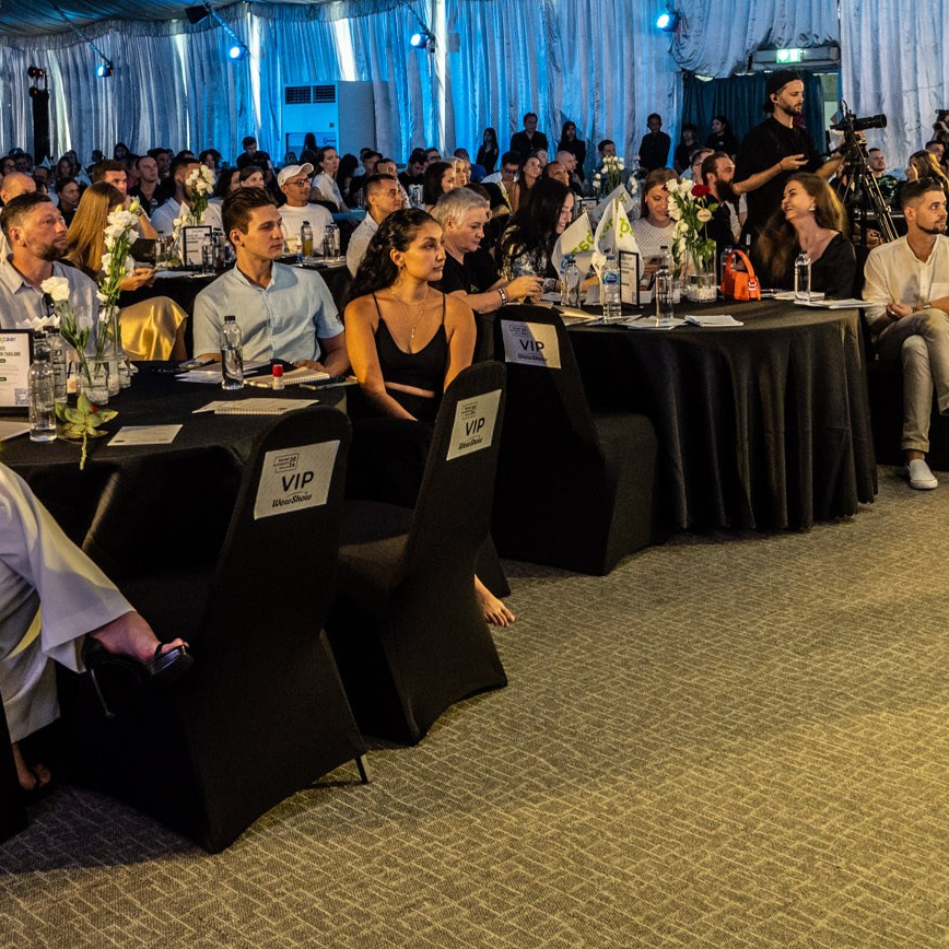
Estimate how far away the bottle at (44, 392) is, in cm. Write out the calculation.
Endpoints: (47, 331), (44, 441)
Real size ≈ 29.3 cm
Apparent size = sqrt((47 - 44)^2 + (441 - 331)^2) = 110 px
Focal length ≈ 1490 px
Distance = focal length * real size / apparent size = 1490 * 29.3 / 110 = 396.9 cm
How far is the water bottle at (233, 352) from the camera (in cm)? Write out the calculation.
Endpoints: (229, 313), (232, 390)
Real size ≈ 23.6 cm
Apparent size = sqrt((232 - 229)^2 + (390 - 313)^2) = 77 px
Distance = focal length * real size / apparent size = 1490 * 23.6 / 77 = 456.7 cm
